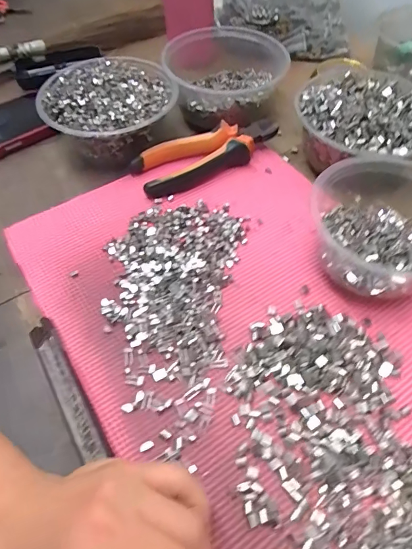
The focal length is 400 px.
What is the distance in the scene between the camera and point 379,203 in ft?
1.098

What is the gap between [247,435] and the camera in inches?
9.98

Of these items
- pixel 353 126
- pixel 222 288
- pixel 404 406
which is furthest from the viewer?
pixel 353 126

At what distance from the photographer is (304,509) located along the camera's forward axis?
0.230 metres

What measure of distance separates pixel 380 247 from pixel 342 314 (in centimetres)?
5.9

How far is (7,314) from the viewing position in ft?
1.058

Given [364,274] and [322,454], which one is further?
[364,274]

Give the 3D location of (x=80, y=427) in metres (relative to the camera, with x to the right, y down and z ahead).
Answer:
(-0.078, 0.096, 0.248)

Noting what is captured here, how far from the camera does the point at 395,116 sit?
0.392 meters

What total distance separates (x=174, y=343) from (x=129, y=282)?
6.5 cm

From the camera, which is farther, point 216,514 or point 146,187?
point 146,187

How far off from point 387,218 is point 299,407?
0.171 metres

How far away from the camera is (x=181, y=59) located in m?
0.494

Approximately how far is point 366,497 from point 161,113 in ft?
1.146

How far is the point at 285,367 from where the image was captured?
10.80 inches

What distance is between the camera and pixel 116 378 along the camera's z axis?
27.5cm

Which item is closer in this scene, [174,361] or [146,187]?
[174,361]

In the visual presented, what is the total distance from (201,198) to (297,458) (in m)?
0.231

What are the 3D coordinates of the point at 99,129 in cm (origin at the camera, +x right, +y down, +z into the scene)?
(-9.9, -13.4, 36.6)

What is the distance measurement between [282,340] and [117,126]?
249 mm

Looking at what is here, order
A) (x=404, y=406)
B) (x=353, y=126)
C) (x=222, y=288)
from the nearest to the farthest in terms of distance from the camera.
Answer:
(x=404, y=406), (x=222, y=288), (x=353, y=126)

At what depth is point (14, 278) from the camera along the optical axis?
1.117ft

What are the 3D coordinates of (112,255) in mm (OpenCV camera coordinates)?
(-78, -16, 332)
